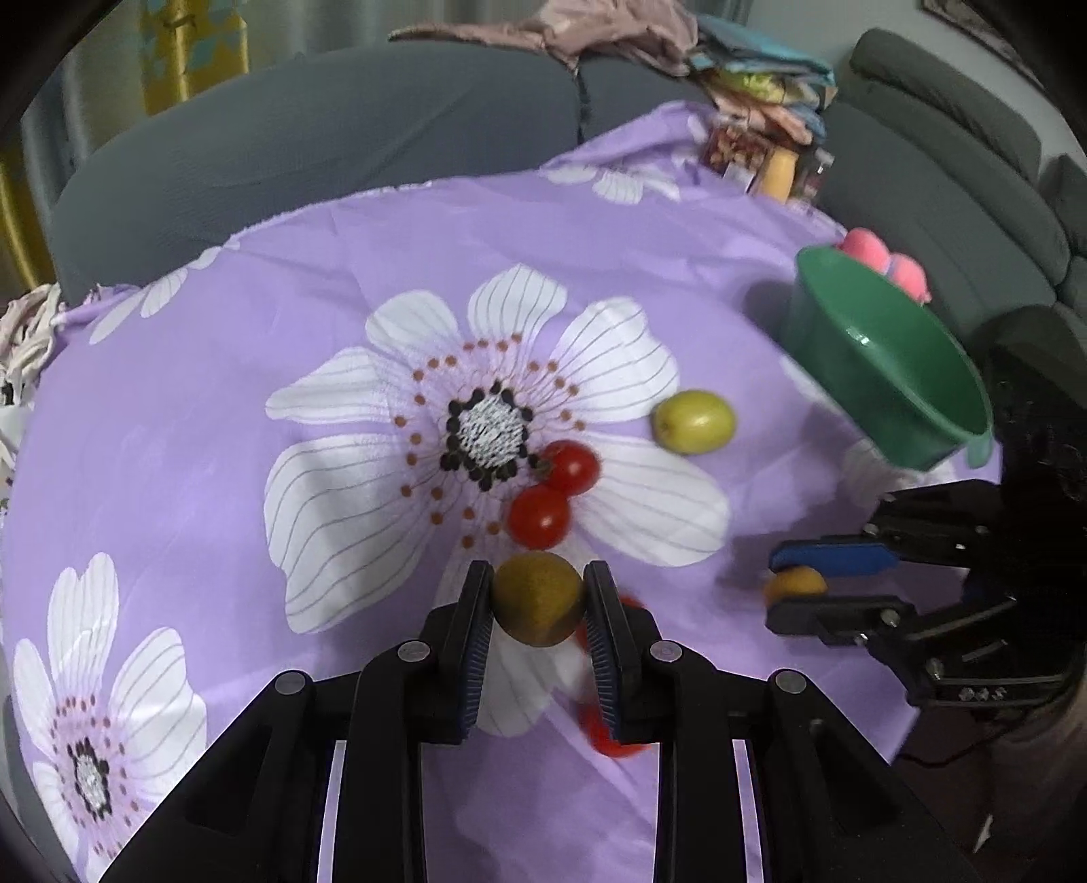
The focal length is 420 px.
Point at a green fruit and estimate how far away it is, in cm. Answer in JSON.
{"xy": [696, 421], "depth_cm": 19.9}
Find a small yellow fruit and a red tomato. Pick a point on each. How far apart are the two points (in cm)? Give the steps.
Small yellow fruit: at (537, 593), depth ~ 10.4 cm
Red tomato: at (537, 522), depth ~ 16.9 cm
Offset in the image plane ~ 1.0 cm
Depth offset = 16.9 - 10.4 = 6.5 cm
Distance = sqrt(offset in the image plane**2 + depth offset**2) = sqrt(1.0**2 + 6.5**2) = 6.6 cm
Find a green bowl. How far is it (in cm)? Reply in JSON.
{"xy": [874, 348], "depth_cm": 29.8}
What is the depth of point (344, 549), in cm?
14.4
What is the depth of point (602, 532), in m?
0.191
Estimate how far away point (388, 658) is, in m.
0.074
